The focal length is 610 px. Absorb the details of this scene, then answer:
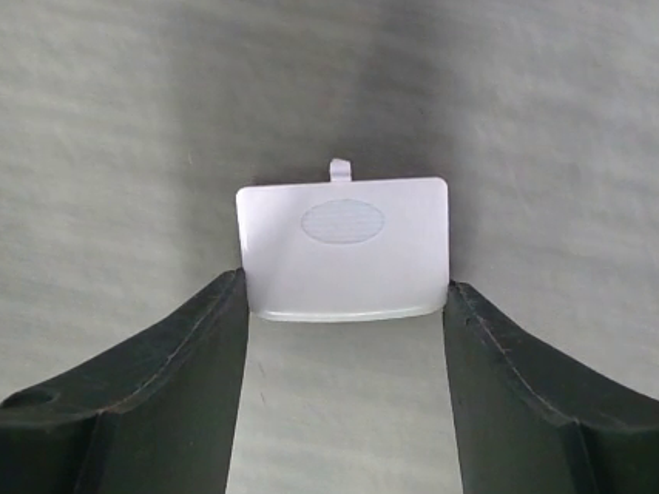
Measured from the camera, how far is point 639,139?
5.34 inches

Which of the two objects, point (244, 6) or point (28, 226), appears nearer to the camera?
point (244, 6)

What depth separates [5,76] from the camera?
136 mm

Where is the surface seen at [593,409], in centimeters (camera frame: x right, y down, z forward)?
(3.1, 1.9, 7.0)

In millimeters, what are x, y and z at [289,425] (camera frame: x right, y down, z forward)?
(-12, 52, 179)

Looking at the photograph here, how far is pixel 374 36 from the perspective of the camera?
12.8cm

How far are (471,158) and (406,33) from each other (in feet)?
0.107

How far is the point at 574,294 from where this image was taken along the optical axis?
15.5 cm

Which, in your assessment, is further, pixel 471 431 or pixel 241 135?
pixel 241 135

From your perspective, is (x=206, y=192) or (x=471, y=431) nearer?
(x=471, y=431)

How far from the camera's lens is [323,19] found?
0.127m

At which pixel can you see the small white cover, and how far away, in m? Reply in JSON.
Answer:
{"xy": [343, 235], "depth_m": 0.139}

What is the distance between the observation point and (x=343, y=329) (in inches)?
6.42

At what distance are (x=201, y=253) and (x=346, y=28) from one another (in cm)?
6.6

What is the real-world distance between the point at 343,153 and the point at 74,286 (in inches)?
3.11

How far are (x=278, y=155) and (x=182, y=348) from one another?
58 mm

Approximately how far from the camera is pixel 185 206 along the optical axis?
14.9 cm

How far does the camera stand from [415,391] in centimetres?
17.2
